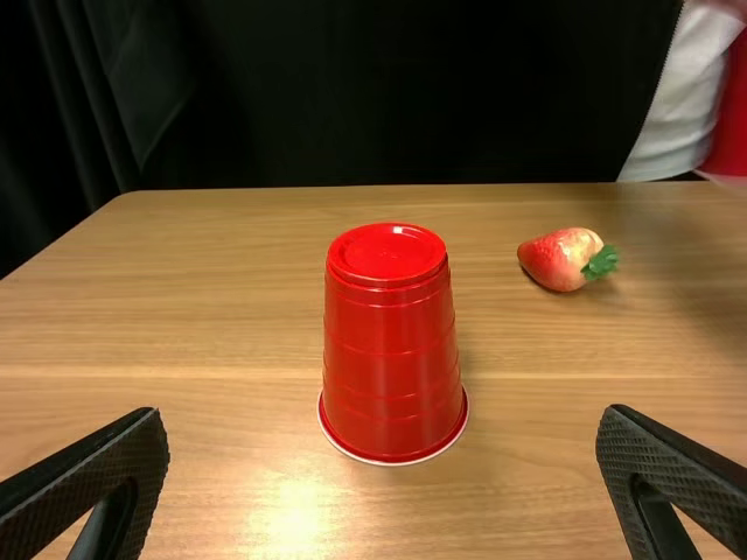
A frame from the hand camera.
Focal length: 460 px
The physical width of the strawberry comes out to 66 mm.
Side to side, the width of the red cup at column 392, row 399 is about 70 mm.
The picture puts the red cup at column 392, row 399 at a depth of 237 mm.
Measured along its longest side, the red cup at column 392, row 399 is about 135 mm.
